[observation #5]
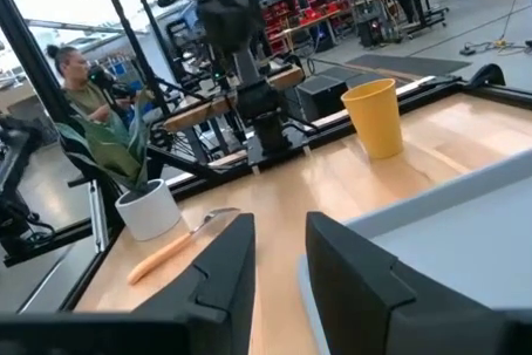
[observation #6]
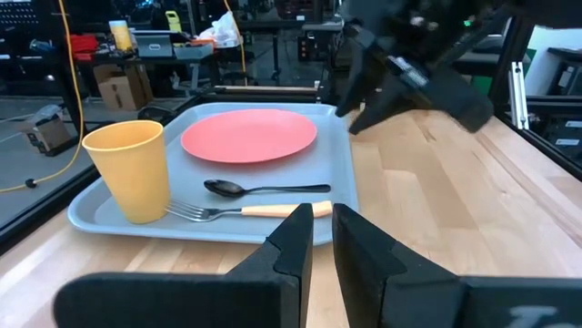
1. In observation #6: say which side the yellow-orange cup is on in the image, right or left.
Left
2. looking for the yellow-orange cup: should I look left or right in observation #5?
Right
